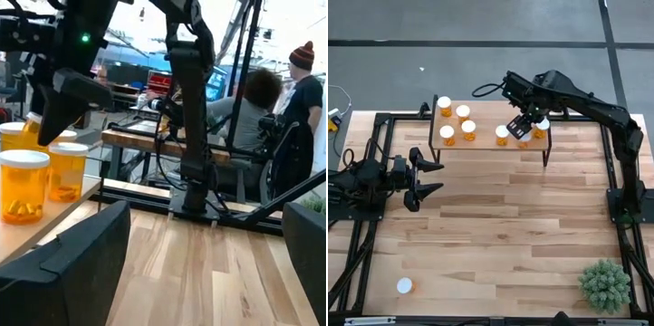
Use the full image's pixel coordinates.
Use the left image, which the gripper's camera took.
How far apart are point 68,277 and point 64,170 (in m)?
0.30

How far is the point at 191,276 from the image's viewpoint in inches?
19.12

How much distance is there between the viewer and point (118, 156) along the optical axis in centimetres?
187.2

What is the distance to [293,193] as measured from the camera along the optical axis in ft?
2.15

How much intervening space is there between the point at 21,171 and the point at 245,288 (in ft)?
1.26

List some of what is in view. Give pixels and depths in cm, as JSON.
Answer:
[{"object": "table", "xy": [137, 140], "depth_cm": 165.5}]

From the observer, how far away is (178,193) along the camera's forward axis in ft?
2.56

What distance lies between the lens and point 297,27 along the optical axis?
4.22 m

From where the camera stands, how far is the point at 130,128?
187.6 centimetres

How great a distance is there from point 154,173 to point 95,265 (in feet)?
8.96

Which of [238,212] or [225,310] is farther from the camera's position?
[238,212]

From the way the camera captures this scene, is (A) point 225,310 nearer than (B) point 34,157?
No

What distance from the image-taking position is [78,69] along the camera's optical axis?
13.59 inches

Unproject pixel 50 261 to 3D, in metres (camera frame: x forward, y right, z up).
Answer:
(0.064, -0.024, -0.021)

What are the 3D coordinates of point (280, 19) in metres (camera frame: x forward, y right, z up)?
(4.229, 1.749, 2.138)

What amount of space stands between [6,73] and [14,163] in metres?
5.04

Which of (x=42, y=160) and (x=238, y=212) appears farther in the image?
(x=238, y=212)

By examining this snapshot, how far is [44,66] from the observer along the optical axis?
0.35 meters
